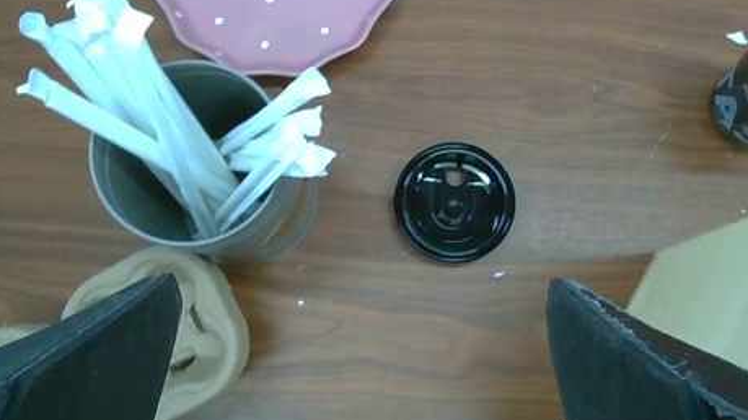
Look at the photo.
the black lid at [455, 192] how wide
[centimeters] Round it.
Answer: Roughly 9 centimeters.
